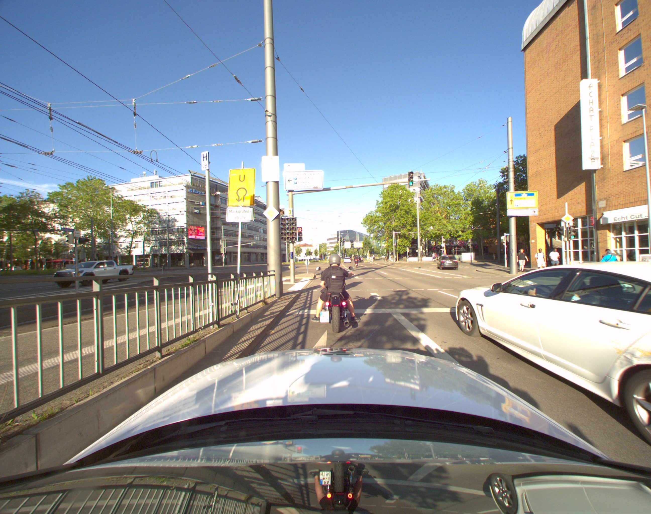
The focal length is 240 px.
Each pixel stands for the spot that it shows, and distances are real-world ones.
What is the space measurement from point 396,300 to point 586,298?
589 centimetres

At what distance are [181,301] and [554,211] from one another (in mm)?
25678

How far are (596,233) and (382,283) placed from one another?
15.0 metres

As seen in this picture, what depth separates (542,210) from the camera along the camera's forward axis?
20.3m

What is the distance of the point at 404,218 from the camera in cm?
5962

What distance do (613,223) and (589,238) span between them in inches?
68.9

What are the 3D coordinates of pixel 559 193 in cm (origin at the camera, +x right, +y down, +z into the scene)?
(1763, -468, 1870)

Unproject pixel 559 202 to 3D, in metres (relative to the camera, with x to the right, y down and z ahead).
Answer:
(17.66, -4.04, 18.72)

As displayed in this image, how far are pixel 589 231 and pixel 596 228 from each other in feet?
2.86

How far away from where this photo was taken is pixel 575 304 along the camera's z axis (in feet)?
8.53

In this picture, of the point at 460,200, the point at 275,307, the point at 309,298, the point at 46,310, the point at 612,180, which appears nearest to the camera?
the point at 46,310

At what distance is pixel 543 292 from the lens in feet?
10.9

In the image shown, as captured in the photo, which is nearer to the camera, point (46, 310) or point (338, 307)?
point (46, 310)

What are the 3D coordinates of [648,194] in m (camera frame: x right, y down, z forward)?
(17.49, -3.33, 13.36)

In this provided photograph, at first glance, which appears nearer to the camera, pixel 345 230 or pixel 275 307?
pixel 275 307

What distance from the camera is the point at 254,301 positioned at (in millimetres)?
6052

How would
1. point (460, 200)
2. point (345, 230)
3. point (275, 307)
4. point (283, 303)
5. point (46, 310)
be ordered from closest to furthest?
1. point (46, 310)
2. point (275, 307)
3. point (283, 303)
4. point (345, 230)
5. point (460, 200)

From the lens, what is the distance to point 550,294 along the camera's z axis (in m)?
3.17

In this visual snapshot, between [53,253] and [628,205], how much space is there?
406 feet

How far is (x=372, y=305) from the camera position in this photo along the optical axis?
7.63 meters

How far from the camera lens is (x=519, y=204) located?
17.9 m

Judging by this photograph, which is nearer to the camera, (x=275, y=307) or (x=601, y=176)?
(x=275, y=307)

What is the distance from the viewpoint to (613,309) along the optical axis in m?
2.26
